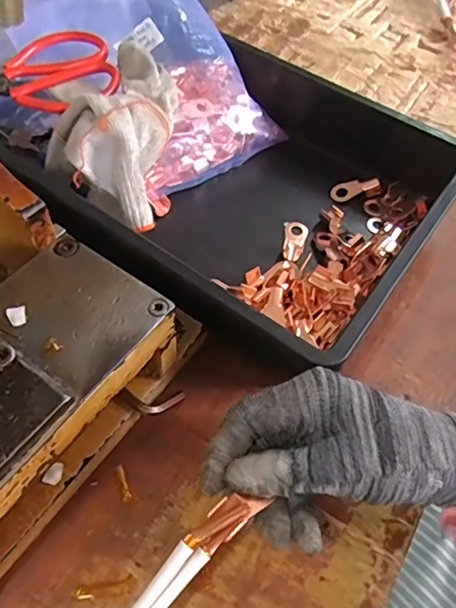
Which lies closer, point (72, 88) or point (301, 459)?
point (301, 459)

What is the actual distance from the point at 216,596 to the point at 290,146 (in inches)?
14.91

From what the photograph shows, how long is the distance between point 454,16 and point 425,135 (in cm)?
32.4

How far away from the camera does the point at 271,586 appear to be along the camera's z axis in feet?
0.97

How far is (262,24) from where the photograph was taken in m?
0.62

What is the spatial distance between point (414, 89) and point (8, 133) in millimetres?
414

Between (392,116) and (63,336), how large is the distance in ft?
1.06

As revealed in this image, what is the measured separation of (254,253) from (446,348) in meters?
0.16

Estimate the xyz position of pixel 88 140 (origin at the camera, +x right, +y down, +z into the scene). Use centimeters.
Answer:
(-9.8, -11.4, 36.5)

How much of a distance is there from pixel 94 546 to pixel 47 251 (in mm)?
171

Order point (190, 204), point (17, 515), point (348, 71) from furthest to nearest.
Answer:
1. point (348, 71)
2. point (190, 204)
3. point (17, 515)

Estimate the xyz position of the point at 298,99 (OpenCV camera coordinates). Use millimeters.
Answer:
(65, -187, 478)

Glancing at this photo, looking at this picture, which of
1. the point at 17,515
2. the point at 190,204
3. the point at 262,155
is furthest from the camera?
the point at 262,155

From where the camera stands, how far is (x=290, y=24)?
0.62 m

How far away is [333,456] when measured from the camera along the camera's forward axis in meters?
0.25

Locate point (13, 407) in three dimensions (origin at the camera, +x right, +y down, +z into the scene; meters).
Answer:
(-0.099, 0.048, 0.245)

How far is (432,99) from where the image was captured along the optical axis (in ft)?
1.81

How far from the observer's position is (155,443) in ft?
1.11

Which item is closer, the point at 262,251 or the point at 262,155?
the point at 262,251

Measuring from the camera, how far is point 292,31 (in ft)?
2.01

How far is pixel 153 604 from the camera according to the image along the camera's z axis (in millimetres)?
240

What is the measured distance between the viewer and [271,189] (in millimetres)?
470

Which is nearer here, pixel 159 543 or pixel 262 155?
pixel 159 543
